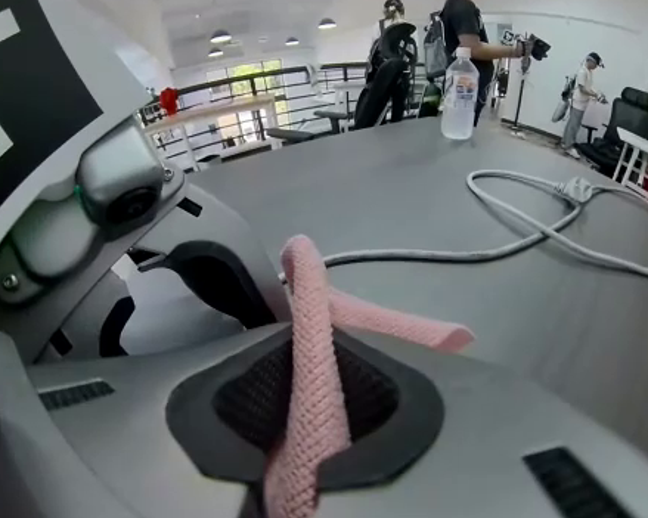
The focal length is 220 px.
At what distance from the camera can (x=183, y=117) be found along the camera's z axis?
133.7 centimetres

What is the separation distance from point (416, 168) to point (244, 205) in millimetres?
273

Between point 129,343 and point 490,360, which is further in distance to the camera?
point 129,343

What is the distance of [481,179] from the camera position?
0.284m

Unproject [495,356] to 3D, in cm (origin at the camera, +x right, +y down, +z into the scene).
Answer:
(11.1, 6.9, 12.6)

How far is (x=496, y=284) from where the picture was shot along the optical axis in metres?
0.163

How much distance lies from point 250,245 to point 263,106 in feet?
6.053

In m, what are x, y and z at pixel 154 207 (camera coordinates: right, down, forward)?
(-0.063, -0.017, 0.068)

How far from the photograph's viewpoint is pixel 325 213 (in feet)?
0.835

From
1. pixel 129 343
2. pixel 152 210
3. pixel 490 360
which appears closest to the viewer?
pixel 152 210

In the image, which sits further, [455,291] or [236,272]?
[455,291]

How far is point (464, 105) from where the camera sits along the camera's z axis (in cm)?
36.0

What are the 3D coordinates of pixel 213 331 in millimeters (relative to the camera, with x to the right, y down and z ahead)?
(-82, 57, 158)

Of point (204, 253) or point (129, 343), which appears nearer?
point (204, 253)

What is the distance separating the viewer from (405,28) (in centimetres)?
56.9

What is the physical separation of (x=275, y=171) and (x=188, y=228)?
0.296 m

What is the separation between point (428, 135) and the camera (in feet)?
1.478

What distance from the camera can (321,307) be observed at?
0.330 feet

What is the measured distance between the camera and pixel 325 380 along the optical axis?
8.1 cm

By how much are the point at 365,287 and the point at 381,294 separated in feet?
0.046

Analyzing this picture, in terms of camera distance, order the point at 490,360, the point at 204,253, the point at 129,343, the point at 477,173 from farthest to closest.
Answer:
the point at 477,173 > the point at 129,343 > the point at 490,360 > the point at 204,253

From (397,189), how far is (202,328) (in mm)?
271

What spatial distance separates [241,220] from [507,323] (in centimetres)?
19.2
